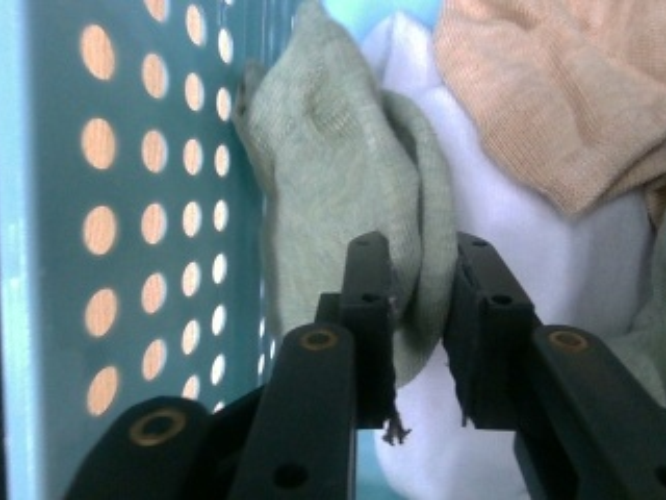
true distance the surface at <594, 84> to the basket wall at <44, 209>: 12.1 cm
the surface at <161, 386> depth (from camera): 10.6 cm
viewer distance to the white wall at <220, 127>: not found
